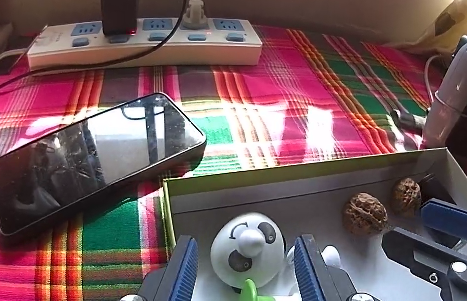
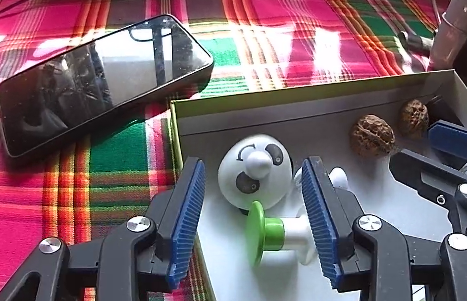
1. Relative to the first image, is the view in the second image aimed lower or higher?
lower
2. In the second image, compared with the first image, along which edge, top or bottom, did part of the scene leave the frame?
top
